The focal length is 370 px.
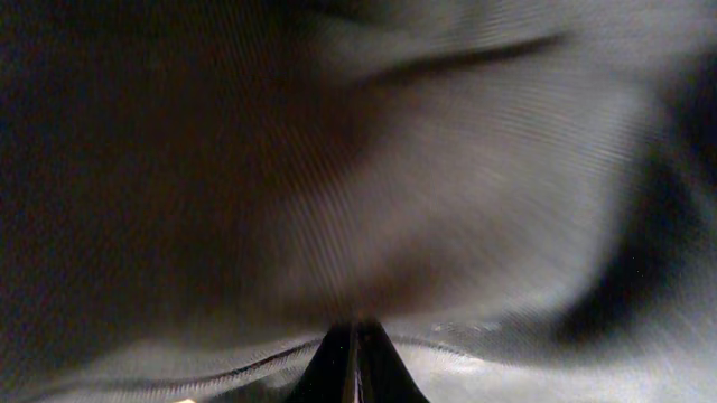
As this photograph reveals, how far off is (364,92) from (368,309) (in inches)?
2.47

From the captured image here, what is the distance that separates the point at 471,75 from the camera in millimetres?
85

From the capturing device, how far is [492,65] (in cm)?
8.5

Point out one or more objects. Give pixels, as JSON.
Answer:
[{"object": "dark fabric", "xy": [448, 168]}]

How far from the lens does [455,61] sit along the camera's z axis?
0.083m

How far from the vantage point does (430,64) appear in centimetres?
8.2

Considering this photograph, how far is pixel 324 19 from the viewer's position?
2.84 inches

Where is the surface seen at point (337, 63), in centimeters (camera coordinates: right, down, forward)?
(-0.5, -3.0, 7.7)

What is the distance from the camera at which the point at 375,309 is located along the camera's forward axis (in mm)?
109

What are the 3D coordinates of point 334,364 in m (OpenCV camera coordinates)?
(-0.005, 0.029, 0.066)

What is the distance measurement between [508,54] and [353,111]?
0.038 metres

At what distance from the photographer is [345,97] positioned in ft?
0.268

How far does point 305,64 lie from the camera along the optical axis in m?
0.076
